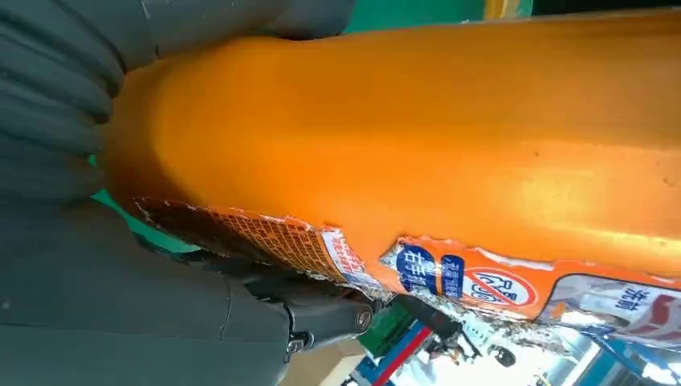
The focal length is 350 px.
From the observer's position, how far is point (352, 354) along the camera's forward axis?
0.737m

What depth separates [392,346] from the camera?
2218 millimetres

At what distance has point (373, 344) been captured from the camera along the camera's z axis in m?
2.085

